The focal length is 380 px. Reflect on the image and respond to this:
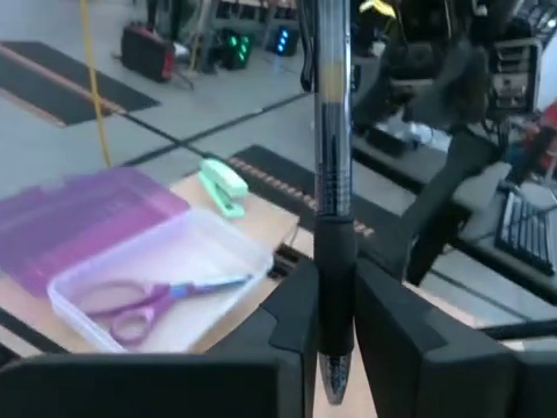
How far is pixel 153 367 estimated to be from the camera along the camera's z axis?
0.118ft

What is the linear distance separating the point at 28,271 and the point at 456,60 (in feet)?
1.448

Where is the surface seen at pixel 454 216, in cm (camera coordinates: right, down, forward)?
(47.2, 2.0, 97.7)

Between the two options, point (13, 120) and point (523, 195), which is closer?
point (523, 195)

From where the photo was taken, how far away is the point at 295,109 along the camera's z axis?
4282mm

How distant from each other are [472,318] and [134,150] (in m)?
2.424

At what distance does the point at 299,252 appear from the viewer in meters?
0.773

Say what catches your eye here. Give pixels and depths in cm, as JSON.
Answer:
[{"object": "black pen", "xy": [332, 174], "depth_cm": 9.7}, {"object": "green stapler", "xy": [223, 185], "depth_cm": 58.6}]

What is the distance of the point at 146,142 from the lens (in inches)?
109.76

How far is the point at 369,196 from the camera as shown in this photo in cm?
284.2

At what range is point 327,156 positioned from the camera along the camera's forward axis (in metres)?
0.097

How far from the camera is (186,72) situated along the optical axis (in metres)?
4.226

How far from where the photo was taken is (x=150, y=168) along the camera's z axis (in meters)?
2.516

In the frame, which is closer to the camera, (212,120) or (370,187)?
(370,187)

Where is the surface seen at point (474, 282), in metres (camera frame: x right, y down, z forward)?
(1.355, 0.511, 2.505)

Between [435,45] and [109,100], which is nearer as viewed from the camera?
[435,45]

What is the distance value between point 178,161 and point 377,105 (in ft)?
8.190

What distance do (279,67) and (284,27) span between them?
580 millimetres
